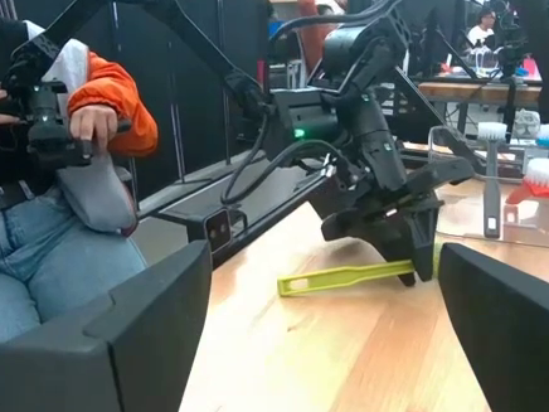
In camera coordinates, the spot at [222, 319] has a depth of 15.1 in.
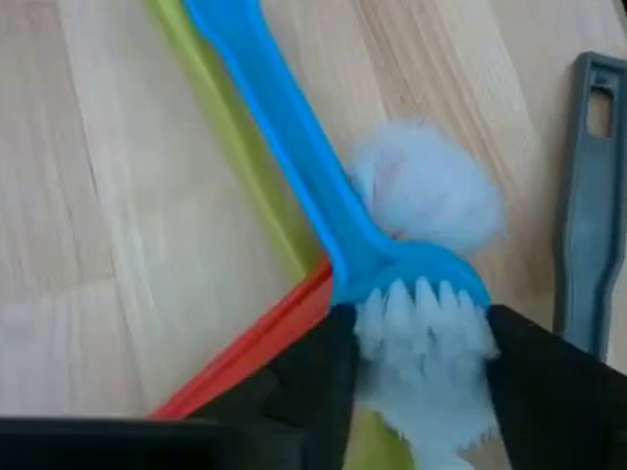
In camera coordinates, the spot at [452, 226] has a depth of 5.3 in.
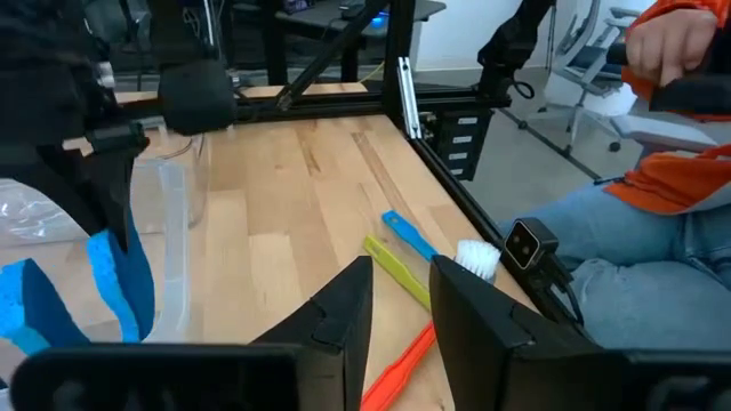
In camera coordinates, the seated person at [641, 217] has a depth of 28.5 in.
